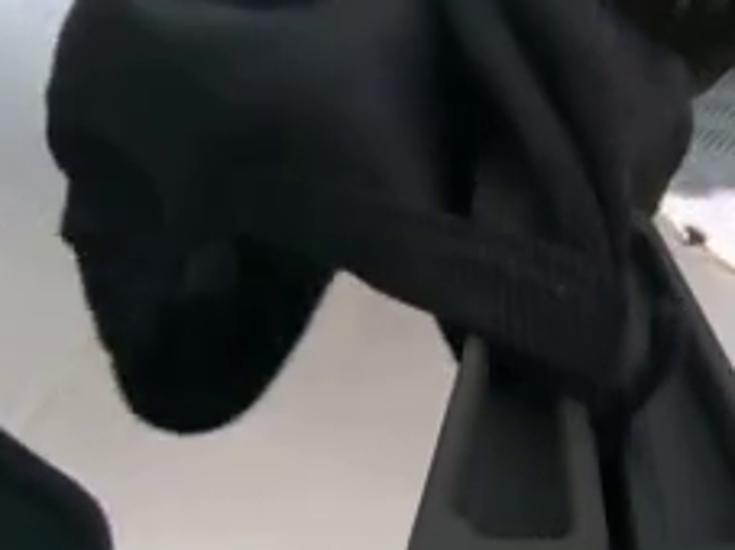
Point (733, 131) — depth (mm)? Just the number.
Answer: 646
what is distance of point (409, 444) to the camera
Answer in mm. Just the number.
Answer: 933
How big is the depth gap between point (17, 325) and point (733, 92) (mm)? Just the number.
Answer: 117
Range to point (383, 538) (mm)? Just the number.
Answer: 957
How far is point (53, 296) from where the picture was taken (mm)? Just the number.
Answer: 811
How far does point (37, 208) lie from the point of view of this shot (mm)? Just the number.
Answer: 789
Roughly how far is point (733, 131) from point (733, 92) in the actual scene (mm)? Just the number.
Answer: 61
Point (409, 444) and point (17, 325): distance (mm)? Just the number.
Answer: 338
